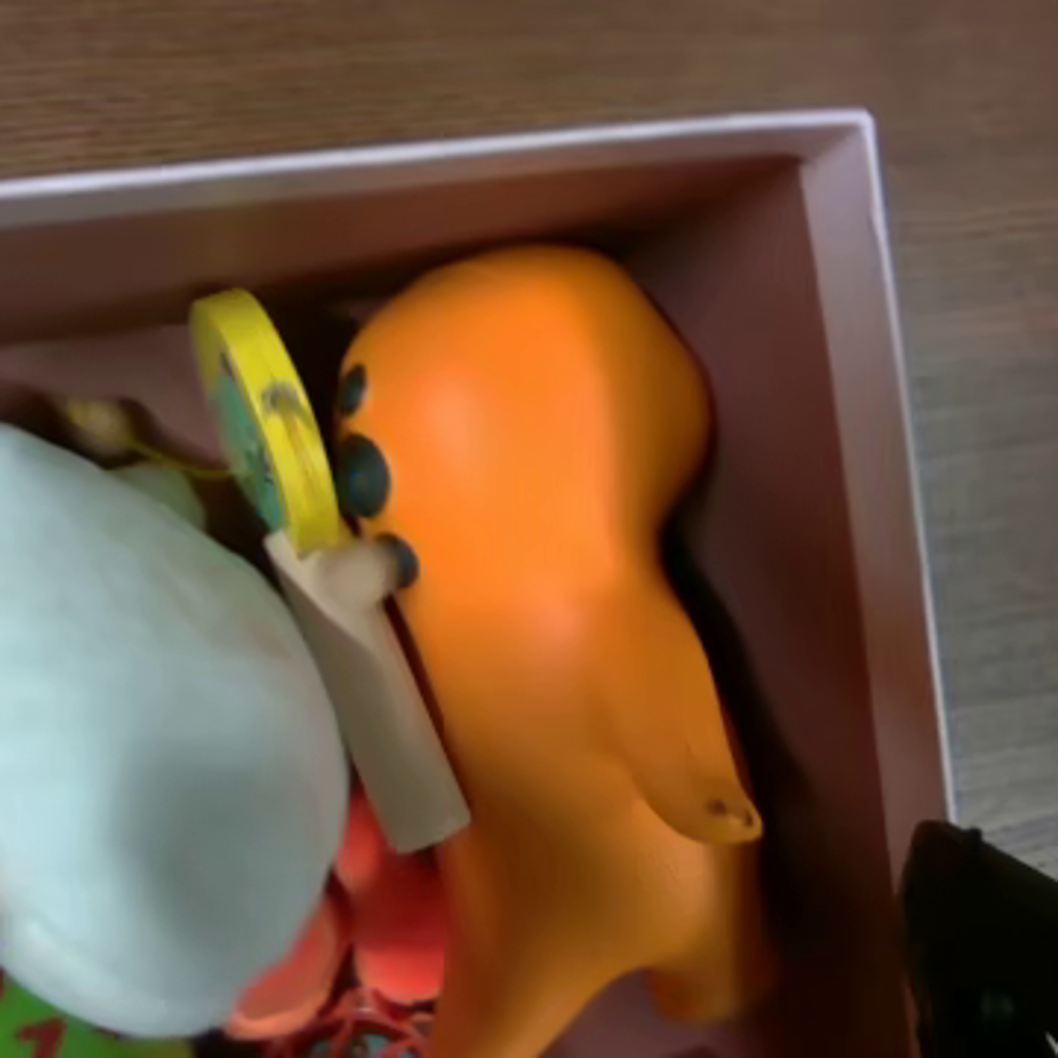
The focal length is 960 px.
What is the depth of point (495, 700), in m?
0.156
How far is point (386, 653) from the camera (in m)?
0.159
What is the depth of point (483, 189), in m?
0.124
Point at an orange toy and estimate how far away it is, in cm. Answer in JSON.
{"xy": [524, 412], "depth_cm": 15.0}
